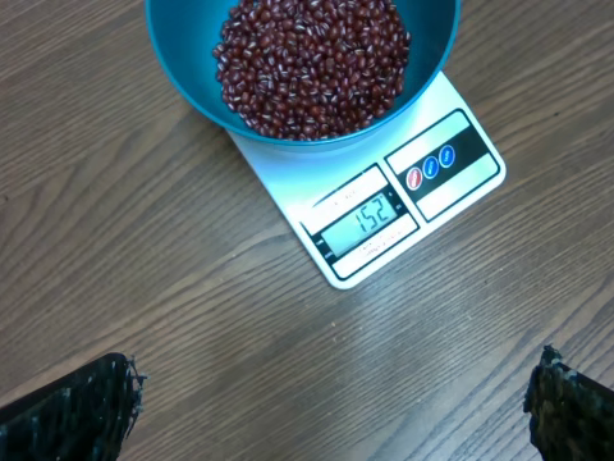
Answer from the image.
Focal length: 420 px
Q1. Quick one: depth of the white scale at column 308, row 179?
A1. 28.9 cm.

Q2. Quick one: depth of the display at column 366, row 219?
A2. 28.7 cm.

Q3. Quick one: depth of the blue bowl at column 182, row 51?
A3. 24.8 cm.

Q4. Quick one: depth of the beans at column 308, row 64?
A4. 26.3 cm.

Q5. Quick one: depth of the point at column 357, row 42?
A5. 26.4 cm.

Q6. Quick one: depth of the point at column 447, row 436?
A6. 28.2 cm.

